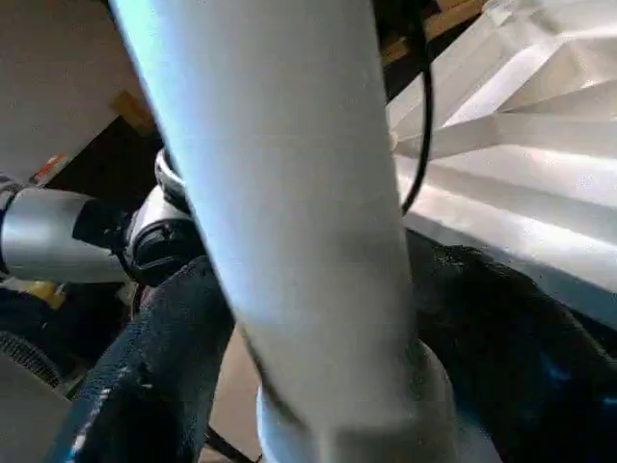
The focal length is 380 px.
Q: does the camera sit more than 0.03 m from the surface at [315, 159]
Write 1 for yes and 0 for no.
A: 1
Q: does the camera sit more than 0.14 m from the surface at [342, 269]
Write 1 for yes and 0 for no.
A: 0
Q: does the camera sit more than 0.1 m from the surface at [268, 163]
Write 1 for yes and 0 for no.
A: 0
